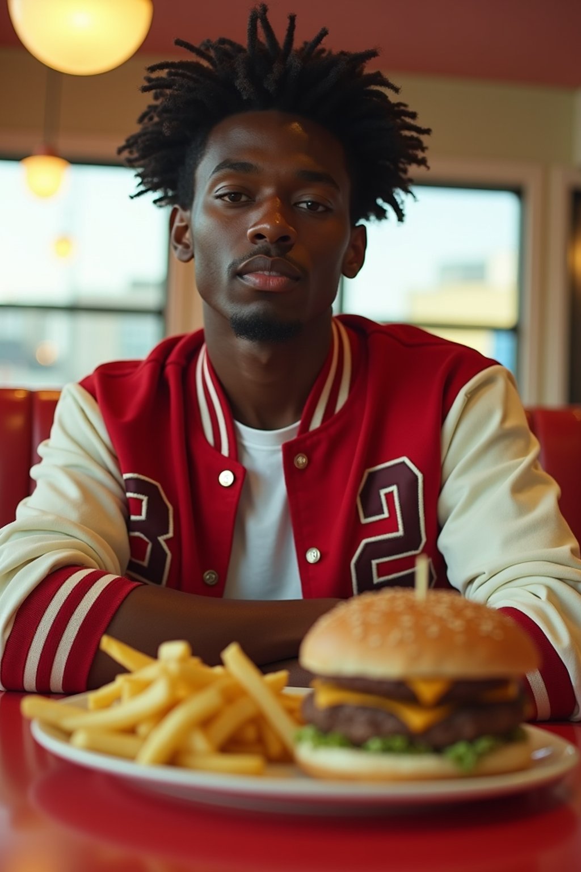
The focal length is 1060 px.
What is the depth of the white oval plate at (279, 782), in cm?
66.5
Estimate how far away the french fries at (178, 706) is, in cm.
75.4
